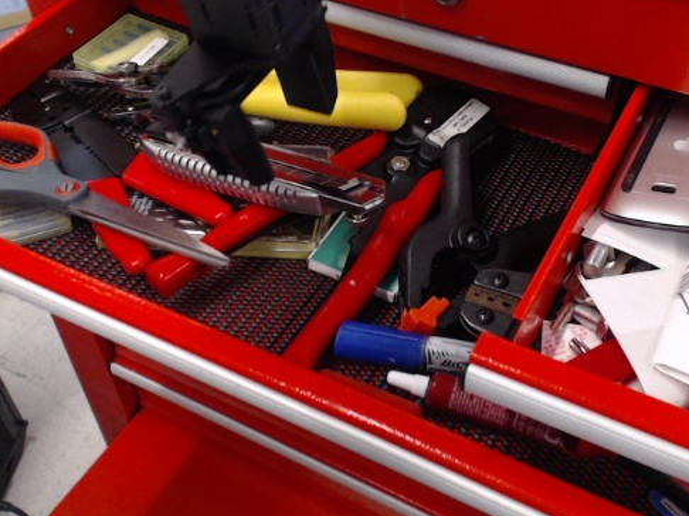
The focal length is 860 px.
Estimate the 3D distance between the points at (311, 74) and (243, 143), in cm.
6.0
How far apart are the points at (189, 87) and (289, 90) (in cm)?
8.9
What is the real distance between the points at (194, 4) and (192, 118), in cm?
4.4
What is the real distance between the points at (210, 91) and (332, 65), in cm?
7.1
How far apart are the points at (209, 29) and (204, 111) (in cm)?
3.2
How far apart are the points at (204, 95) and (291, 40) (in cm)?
4.2
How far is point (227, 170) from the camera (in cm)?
38.6
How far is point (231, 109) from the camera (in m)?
0.344
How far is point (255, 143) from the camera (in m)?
0.363
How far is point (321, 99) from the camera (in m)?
0.407
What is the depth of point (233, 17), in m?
0.327
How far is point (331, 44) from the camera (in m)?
0.390
